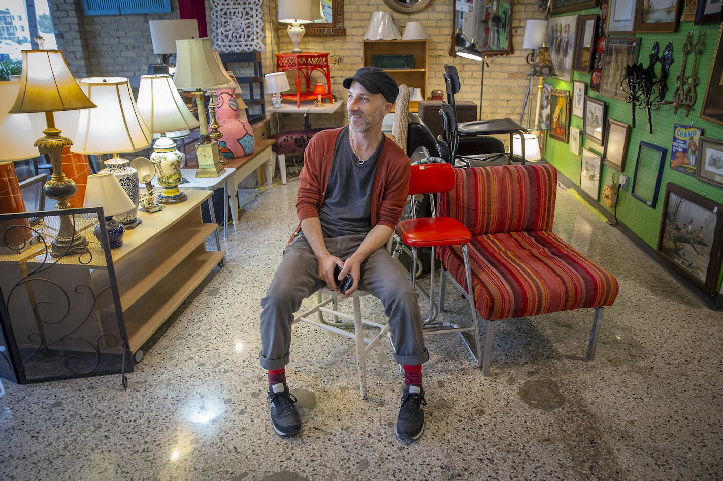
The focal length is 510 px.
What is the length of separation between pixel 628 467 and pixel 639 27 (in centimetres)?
319

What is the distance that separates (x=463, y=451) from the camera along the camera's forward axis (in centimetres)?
195

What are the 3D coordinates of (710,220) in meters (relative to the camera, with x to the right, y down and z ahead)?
(2.02, -0.12, 2.96)

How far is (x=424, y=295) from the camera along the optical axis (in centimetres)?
310

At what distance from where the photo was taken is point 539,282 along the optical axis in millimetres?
2262

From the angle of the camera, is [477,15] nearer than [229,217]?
No

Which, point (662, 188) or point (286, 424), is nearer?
point (286, 424)

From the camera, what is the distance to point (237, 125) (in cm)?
438

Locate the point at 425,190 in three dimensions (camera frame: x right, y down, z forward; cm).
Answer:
(31, -24, 249)

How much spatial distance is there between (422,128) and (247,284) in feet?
5.66

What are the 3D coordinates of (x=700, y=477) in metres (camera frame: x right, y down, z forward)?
(1.21, 0.84, 1.82)

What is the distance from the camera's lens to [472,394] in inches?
88.9

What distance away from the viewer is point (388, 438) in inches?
79.0

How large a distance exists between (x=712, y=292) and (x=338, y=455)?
7.89ft

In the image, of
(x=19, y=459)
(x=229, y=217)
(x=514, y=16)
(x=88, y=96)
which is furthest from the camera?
(x=514, y=16)

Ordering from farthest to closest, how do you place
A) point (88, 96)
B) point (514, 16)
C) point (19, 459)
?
point (514, 16) → point (88, 96) → point (19, 459)

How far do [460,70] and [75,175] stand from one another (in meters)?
5.18

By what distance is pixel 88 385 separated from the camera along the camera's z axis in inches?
91.3

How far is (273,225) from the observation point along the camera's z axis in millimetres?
4359

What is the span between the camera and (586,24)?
485 cm

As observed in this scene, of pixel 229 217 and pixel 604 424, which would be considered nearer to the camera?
pixel 604 424

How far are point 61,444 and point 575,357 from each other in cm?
229

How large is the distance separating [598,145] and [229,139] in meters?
3.26
